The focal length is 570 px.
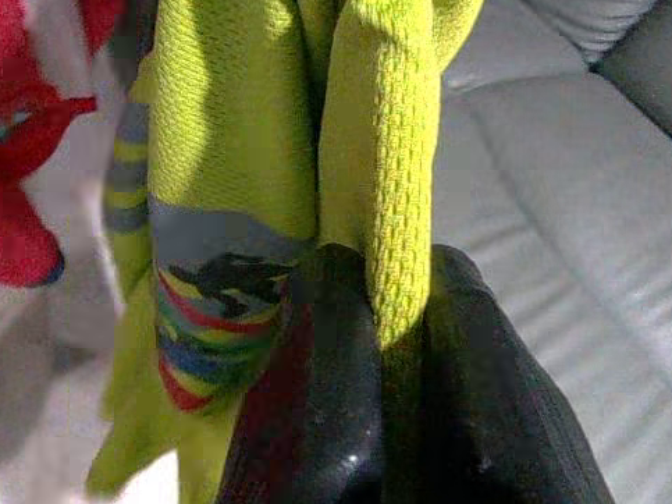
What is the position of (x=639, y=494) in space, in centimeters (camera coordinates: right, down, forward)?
(20.5, 16.4, 38.2)

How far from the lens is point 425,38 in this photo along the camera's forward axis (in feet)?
0.240

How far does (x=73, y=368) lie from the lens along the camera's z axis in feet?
2.376

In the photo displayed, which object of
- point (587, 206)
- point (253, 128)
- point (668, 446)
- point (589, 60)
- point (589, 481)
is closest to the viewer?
point (589, 481)

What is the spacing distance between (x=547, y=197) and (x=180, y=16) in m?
0.496

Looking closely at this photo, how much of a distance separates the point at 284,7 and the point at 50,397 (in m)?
0.736

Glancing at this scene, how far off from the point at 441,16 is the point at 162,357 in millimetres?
124

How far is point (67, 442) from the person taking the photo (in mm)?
675

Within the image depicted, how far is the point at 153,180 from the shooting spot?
0.117 meters

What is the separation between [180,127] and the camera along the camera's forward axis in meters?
0.105

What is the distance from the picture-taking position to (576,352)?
1.408 feet

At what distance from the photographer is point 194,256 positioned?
0.129m

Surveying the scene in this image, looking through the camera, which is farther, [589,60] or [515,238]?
[589,60]

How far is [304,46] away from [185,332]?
0.085 meters

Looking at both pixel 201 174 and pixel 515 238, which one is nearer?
pixel 201 174

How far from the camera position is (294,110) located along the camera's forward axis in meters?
0.100

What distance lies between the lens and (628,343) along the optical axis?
18.33 inches

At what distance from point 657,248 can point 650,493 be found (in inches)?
9.46

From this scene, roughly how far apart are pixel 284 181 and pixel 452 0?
0.152 ft

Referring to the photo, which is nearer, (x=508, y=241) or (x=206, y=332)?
(x=206, y=332)

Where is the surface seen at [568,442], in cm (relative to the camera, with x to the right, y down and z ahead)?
(2.5, 2.1, 6.1)

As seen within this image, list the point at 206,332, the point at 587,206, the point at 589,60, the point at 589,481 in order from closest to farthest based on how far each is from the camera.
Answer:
1. the point at 589,481
2. the point at 206,332
3. the point at 587,206
4. the point at 589,60

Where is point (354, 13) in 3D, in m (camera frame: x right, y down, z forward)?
(0.002, -0.032, 0.074)
